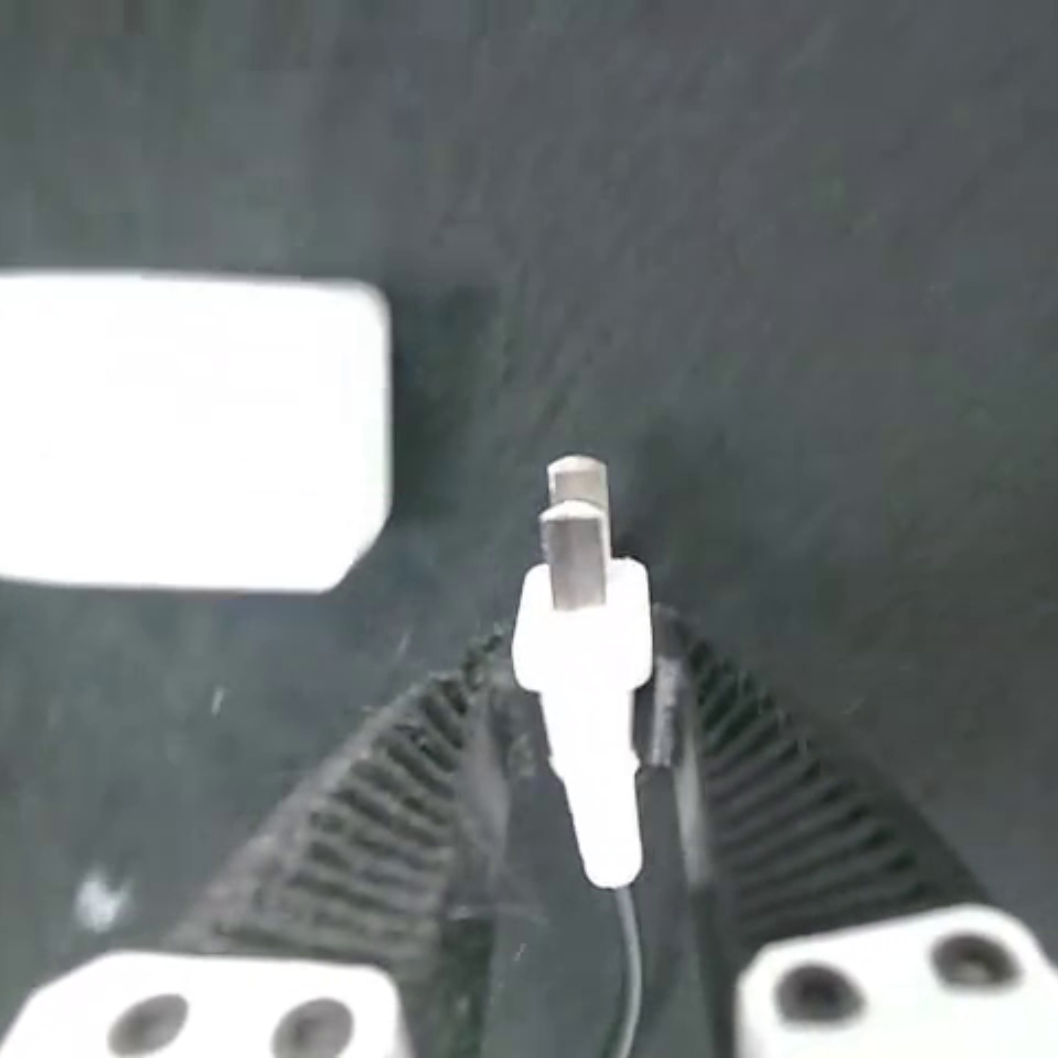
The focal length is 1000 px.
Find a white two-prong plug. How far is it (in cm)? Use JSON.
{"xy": [585, 655], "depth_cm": 11.4}
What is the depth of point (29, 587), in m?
0.128
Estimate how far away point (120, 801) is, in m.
0.136
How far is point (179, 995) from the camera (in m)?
0.074
